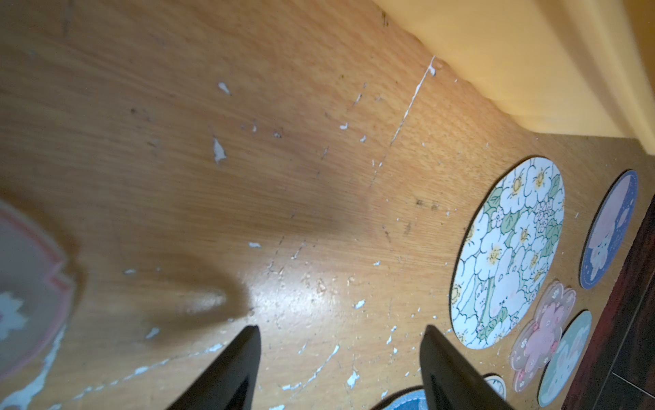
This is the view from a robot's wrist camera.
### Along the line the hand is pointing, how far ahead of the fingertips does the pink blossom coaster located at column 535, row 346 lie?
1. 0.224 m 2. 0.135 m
2

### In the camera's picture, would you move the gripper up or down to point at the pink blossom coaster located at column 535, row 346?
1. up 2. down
2

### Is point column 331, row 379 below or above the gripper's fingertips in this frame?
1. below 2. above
1

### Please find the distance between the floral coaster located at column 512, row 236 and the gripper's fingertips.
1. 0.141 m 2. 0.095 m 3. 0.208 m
3

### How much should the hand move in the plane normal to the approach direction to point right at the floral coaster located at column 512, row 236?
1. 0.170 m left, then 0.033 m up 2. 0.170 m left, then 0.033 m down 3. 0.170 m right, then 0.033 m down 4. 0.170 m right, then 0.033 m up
3

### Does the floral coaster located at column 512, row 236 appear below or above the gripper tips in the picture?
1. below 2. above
2

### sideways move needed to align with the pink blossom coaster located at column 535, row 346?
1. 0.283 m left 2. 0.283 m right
2

